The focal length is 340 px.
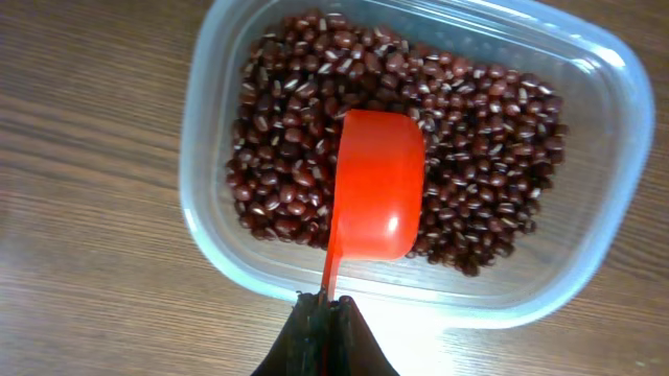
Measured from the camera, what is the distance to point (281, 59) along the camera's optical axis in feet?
0.45

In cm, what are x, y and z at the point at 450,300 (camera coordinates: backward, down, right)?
(-21.6, 7.2, 7.6)

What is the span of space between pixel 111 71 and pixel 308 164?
0.12 m

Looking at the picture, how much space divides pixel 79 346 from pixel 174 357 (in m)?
0.06

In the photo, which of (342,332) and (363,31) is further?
(363,31)

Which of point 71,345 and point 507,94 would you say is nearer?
point 507,94

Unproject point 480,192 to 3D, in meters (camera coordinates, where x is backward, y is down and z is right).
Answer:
(-0.156, 0.002, 0.069)

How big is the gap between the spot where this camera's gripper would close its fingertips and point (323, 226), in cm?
5.1

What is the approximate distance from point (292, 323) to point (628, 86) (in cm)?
23.3

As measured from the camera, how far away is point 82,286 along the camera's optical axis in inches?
7.63

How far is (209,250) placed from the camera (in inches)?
7.67

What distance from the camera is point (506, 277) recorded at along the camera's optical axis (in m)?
0.22

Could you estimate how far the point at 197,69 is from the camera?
17.2 centimetres

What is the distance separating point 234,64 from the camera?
17.4cm

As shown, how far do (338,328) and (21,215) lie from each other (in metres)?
0.20

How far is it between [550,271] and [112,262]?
268mm

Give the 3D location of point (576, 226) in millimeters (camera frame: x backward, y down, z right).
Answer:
(-212, 24, 154)

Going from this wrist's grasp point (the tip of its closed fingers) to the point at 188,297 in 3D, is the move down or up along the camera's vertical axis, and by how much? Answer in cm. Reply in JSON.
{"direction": "down", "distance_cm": 3.0}

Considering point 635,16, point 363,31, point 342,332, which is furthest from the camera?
point 635,16

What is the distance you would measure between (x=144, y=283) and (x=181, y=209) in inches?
2.02

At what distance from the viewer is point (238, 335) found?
0.21 metres

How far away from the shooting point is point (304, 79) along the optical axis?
135 millimetres

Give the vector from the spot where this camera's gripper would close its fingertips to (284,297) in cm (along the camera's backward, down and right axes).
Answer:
(-11.0, 3.2, -2.8)

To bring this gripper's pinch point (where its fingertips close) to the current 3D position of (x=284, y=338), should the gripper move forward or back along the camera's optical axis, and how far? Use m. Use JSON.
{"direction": "back", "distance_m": 0.028}

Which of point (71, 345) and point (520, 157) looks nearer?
point (520, 157)

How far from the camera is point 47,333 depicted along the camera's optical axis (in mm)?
199

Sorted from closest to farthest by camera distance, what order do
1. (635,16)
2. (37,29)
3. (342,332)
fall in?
(342,332), (37,29), (635,16)
